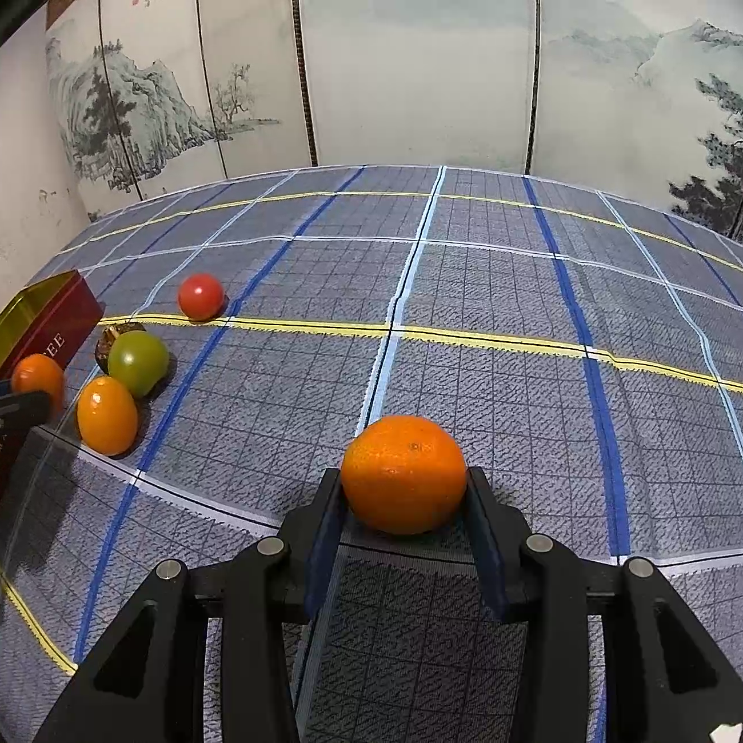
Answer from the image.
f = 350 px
Operator: Hey, how would you shift the mandarin seen at (403, 470) so it ends up where the small red tomato seen at (199, 292) is? Use the camera's left/right, up/down and forward/back. A rough figure will do.
Robot: left by 123 millimetres / up by 81 millimetres / forward by 84 millimetres
Operator: Would a finger opening of 17 millimetres be wide enough for the mandarin seen at (403, 470)? Reply YES or NO.
Robot: NO
Operator: Down or up in the picture: which way must the green tomato seen at (139, 357) go to end up at the mandarin seen at (403, 470)?
Robot: down
Operator: Horizontally speaking, does the green tomato seen at (139, 357) need to move left or right to be in the middle of the image?
Robot: right
Operator: If someone dragged the mandarin seen at (403, 470) to the green tomato seen at (139, 357), would that drag bring the object closer to the camera or farther from it?
Robot: farther
